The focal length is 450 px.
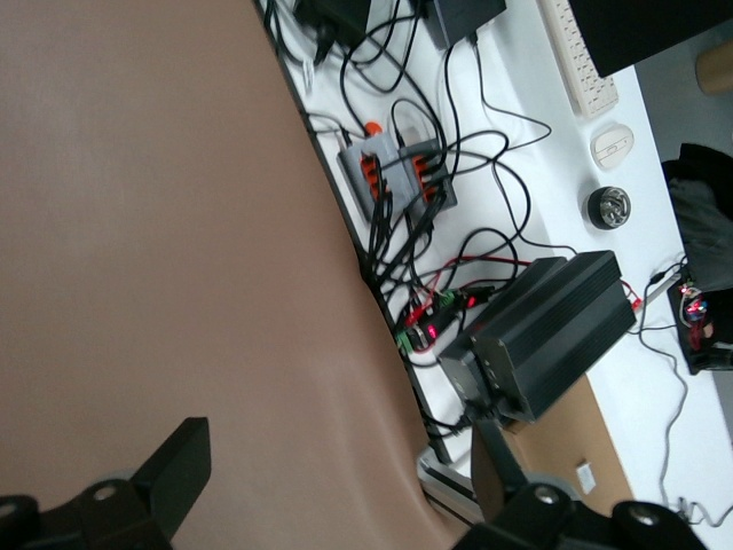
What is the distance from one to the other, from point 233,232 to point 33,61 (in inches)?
8.72

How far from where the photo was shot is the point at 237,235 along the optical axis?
47.3 cm

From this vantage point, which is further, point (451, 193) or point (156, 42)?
point (451, 193)

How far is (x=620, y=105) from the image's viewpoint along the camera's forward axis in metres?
0.824

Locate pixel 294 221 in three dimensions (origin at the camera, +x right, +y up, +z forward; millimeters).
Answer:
(-85, 66, 505)

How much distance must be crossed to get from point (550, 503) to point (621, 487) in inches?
30.15

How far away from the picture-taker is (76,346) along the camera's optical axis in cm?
39.9

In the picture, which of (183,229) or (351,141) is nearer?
(183,229)

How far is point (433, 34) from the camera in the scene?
2.028ft

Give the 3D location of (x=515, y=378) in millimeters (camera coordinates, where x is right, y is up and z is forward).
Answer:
(173, -117, 524)

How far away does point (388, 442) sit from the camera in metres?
0.559

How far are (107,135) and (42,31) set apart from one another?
9.7cm

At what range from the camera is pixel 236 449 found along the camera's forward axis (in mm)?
466

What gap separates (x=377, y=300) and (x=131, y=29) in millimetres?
388

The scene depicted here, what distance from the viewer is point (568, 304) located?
568mm

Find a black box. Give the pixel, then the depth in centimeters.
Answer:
(538, 337), 54.1 centimeters

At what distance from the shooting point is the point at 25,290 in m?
0.381

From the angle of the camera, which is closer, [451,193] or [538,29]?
[451,193]
